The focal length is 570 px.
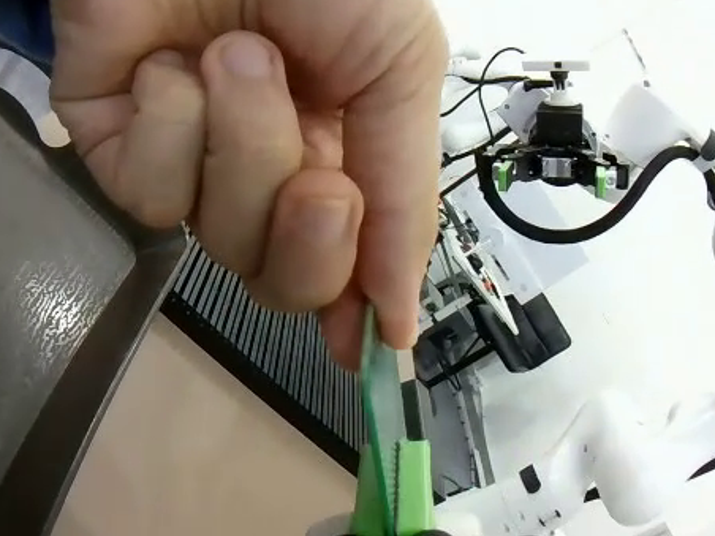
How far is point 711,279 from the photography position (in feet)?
10.751

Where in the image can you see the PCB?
(380, 429)

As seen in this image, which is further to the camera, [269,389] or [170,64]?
[269,389]

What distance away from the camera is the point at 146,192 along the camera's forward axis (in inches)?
5.06

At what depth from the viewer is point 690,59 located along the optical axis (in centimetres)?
374.8

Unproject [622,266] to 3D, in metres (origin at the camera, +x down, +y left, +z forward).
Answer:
(-0.040, -1.909, 3.847)

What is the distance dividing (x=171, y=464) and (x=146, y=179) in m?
0.281

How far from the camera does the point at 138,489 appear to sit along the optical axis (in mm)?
314

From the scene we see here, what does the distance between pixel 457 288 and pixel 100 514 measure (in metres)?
2.495

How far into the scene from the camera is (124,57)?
11.9cm

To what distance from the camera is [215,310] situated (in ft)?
1.530

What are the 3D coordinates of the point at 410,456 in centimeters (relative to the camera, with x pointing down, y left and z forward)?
(4.5, -1.3, 13.3)

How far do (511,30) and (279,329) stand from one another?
3.837 meters

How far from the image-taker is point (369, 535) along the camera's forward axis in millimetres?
111

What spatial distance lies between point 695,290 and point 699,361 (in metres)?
0.537

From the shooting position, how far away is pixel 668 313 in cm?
335.1

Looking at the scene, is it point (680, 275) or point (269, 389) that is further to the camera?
point (680, 275)
